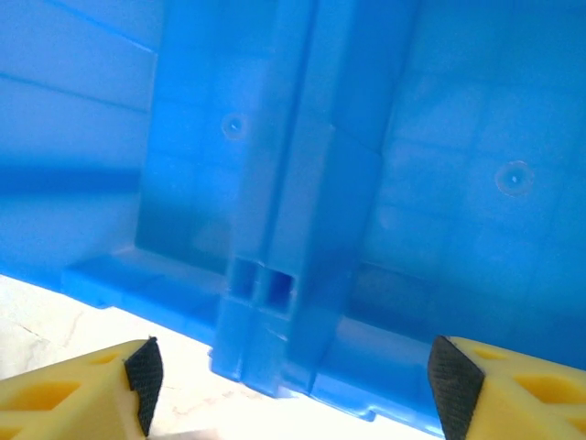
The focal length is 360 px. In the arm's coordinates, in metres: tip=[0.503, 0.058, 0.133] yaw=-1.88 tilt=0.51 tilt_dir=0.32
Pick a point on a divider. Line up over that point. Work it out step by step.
Divider: at (275, 182)
Going straight down, the gripper lands at: (309, 337)
Offset right in the picture ≈ -0.006 m
Offset up in the picture ≈ 0.045 m
Picture right, in the arm's axes = (cos(yaw), sin(yaw)) = (cos(-1.88), sin(-1.88)) = (-0.304, -0.953)
Picture up, in the arm's axes = (-sin(yaw), cos(yaw)) = (0.953, -0.304)
Move = offset right × picture right + offset up × picture up = -0.006 × (-0.304, -0.953) + 0.045 × (0.953, -0.304) = (0.045, -0.008) m
Goal = tip + move = (0.503, 0.058) + (0.045, -0.008) = (0.548, 0.050) m
Length of the move = √(0.045² + (-0.008)²) = 0.046 m
Lined up before the move (within 0.02 m)? 0.046 ≥ 0.02, so no
